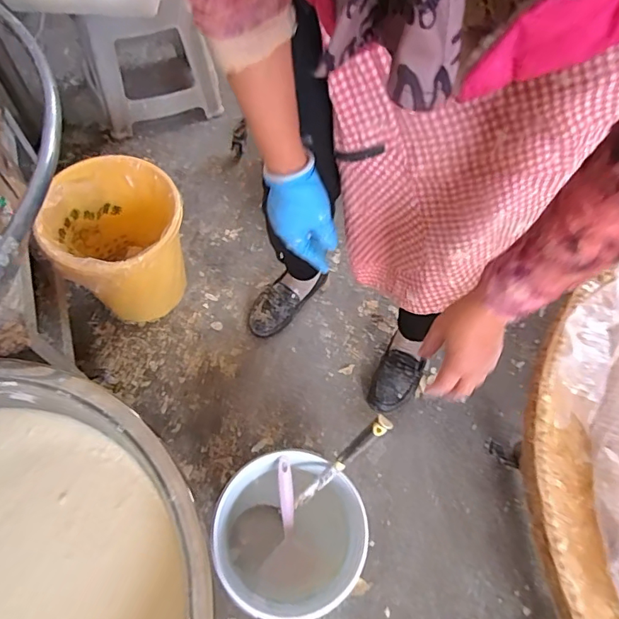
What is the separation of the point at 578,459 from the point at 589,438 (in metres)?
0.028

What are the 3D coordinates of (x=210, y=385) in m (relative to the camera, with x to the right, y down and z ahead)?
(-0.203, 0.155, 0.959)

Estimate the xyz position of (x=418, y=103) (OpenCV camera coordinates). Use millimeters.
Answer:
(52, -98, 226)

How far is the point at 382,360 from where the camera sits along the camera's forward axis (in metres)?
0.971

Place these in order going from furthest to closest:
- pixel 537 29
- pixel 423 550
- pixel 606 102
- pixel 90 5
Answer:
1. pixel 90 5
2. pixel 423 550
3. pixel 606 102
4. pixel 537 29

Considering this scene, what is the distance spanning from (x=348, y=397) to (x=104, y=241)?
605 millimetres

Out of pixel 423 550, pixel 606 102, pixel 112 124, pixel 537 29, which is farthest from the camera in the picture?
pixel 112 124

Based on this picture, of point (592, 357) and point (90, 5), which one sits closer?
point (592, 357)

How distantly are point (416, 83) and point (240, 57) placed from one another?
248 millimetres

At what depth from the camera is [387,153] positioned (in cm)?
56.1

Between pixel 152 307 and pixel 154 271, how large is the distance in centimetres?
14.9

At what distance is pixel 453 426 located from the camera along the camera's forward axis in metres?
0.953

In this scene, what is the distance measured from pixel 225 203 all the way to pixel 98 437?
0.708 m

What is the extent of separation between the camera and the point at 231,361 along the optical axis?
3.255 ft

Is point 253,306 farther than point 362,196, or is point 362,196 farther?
point 253,306

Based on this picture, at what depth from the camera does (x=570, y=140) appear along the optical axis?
20.33 inches

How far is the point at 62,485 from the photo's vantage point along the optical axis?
0.573m

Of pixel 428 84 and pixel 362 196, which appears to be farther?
pixel 362 196

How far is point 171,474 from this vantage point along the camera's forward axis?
1.669ft

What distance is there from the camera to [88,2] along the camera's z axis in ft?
3.105

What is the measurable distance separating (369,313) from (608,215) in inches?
27.71

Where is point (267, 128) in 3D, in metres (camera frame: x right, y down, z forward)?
(-0.041, -0.178, 0.464)

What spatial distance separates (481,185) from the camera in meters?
0.549
